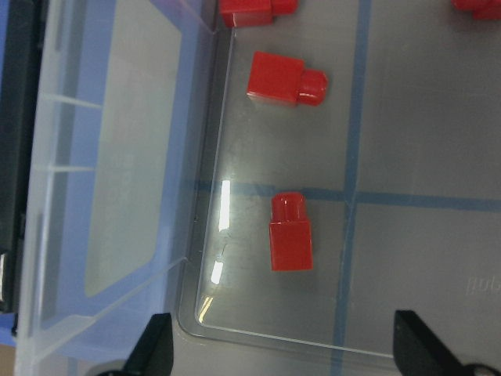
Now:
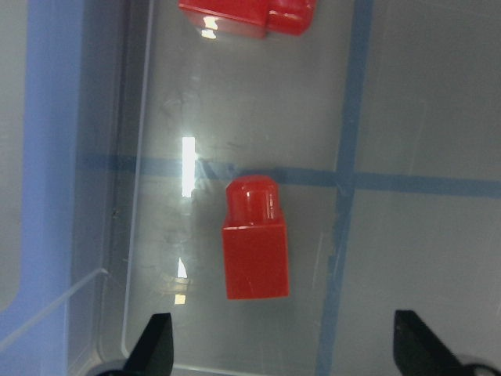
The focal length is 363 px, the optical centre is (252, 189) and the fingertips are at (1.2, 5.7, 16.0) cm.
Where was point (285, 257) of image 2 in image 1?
[309, 242]
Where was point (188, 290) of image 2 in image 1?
[243, 270]
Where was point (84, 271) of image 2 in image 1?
[176, 255]
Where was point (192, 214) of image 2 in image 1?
[247, 218]
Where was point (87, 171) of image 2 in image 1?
[184, 188]
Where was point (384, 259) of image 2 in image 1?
[380, 251]
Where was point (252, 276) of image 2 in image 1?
[288, 255]
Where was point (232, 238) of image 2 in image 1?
[275, 229]
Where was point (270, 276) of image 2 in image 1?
[299, 255]
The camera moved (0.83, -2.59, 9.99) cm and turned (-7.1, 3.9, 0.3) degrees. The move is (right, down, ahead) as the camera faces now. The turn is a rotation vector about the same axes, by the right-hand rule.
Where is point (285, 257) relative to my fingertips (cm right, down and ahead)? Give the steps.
Match in image 1: (309, 242)
Lens distortion: small
Without the rotation = (309, 242) rotated by (7.1, -3.9, -0.3) degrees = (284, 196)
Parallax in y = 196 - 257 = -61 px
Pixels from centre = 196 - 189 = 7 px
Depth = (focal length · move down - pixels from centre · move ahead) / parallax = (363 · (-2.59) - 7 · 9.99) / (-61) = (-940.17 - 69.93) / (-61) = -1010.1 / (-61) = 16.6 cm
Right of the camera = (x - centre x) · depth / focal length = (285 - 252) · 16.6 / 363 = 1.5 cm
Down from the camera = (y - centre y) · depth / focal length = (257 - 189) · 16.6 / 363 = 3.1 cm
Offset = (right, down, depth) - fingertips = (1.5, 3.1, 16.6) - (1.2, 5.7, 16.0) = (0.3, -2.6, 0.6) cm
Between the fingers? no
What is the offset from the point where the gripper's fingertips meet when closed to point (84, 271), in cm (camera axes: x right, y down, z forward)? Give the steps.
Match in image 1: (176, 255)
Lens distortion: small
Without the rotation = (176, 255) rotated by (7.1, -3.9, -0.3) degrees = (151, 210)
Parallax in x = 151 - 84 = 67 px
Pixels from centre = 151 - 252 = -101 px
Depth = (focal length · move right - pixels from centre · move ahead) / parallax = (363 · 0.83 - (-101) · 9.99) / 67 = (301.29 - (-1008.99)) / 67 = 1310.28 / 67 = 19.6 cm
Right of the camera = (x - centre x) · depth / focal length = (84 - 252) · 19.6 / 363 = -9.1 cm
Down from the camera = (y - centre y) · depth / focal length = (271 - 189) · 19.6 / 363 = 4.4 cm
Offset = (right, down, depth) - fingertips = (-9.1, 4.4, 19.6) - (1.2, 5.7, 16.0) = (-10.3, -1.3, 3.6) cm
Between the fingers? no
